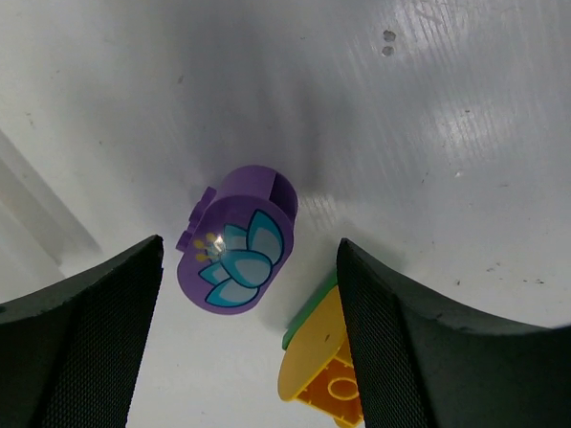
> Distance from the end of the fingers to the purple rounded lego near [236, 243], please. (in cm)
0.5 centimeters.
